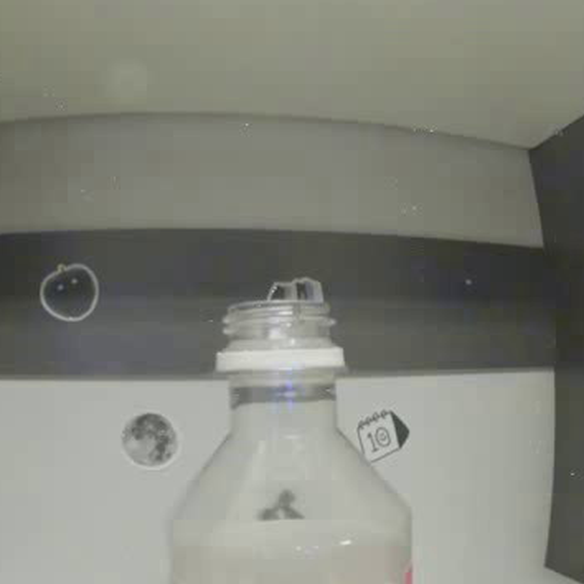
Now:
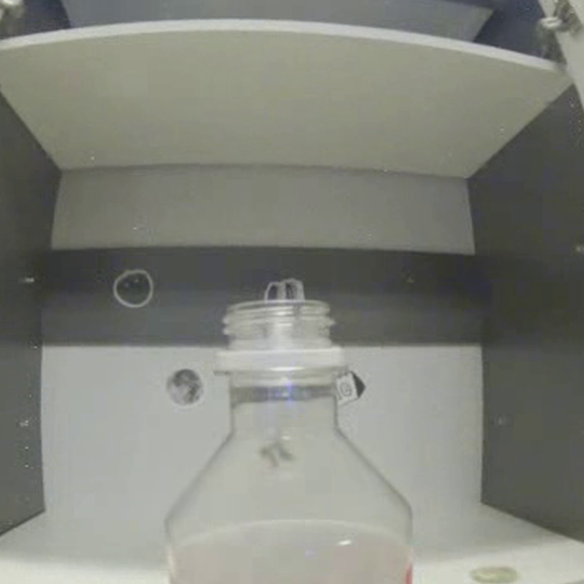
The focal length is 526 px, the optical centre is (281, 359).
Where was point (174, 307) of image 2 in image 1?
[130, 320]
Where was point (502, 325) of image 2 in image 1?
[583, 342]
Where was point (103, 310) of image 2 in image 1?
[28, 325]
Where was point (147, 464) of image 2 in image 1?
[103, 548]
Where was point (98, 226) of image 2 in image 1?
[23, 204]
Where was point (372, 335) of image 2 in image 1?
[409, 357]
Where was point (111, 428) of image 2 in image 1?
[47, 499]
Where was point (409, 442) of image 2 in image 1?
[462, 501]
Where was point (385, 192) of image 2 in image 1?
[427, 159]
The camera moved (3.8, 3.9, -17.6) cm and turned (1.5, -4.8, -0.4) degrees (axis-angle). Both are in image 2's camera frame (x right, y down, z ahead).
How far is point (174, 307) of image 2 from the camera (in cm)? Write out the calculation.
Same point in image 1: (130, 320)
Lens distortion: too large to triangulate
Depth ~ 53.7 cm
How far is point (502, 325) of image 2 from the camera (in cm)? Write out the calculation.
Same point in image 1: (583, 342)
Lens distortion: too large to triangulate
Depth ~ 52.3 cm
